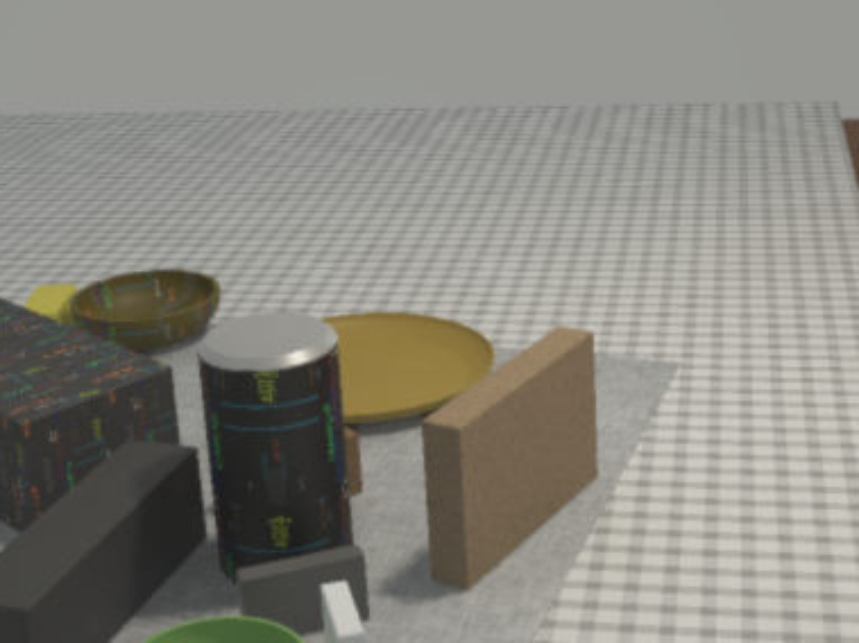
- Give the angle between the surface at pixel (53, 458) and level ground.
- 90°
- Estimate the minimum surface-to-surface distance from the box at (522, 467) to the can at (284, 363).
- 4.0 centimetres
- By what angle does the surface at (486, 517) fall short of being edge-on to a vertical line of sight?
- 0°
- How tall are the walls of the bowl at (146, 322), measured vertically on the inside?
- 2.7 centimetres
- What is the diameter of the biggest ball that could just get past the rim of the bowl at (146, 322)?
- 9.4 centimetres
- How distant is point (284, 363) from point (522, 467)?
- 13.9 centimetres
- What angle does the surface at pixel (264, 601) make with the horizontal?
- 90°
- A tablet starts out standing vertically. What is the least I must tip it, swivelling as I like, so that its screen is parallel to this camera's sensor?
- 21°
